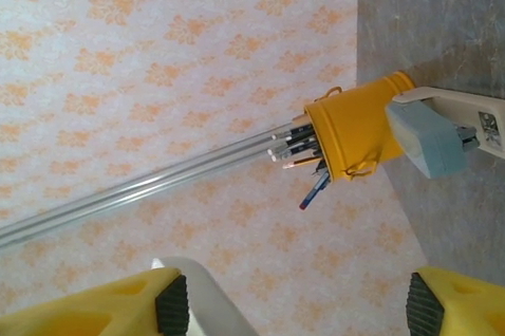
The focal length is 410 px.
Suppose a sheet of paper hides the photo's right half. Would most of the grey-and-white stapler be hidden?
yes
In the camera's view, would moving the gripper a little to the right bring it sideways nearer to the grey-and-white stapler?
yes
